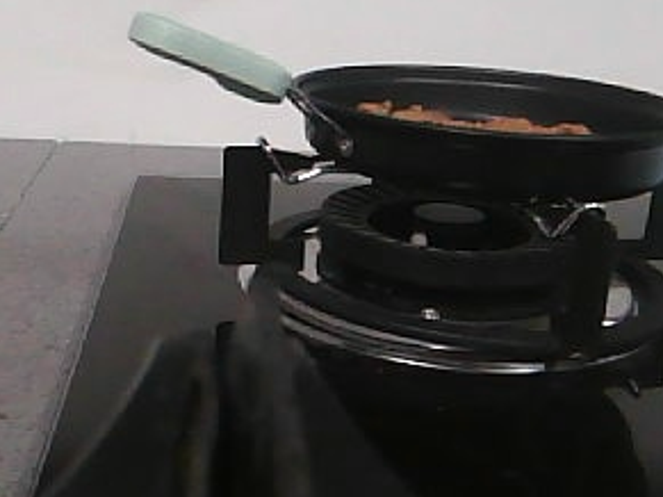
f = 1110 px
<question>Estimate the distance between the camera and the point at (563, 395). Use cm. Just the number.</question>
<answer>40.8</answer>
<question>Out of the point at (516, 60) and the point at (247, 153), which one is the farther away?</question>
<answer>point at (516, 60)</answer>
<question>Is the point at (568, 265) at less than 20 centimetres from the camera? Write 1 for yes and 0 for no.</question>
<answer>0</answer>
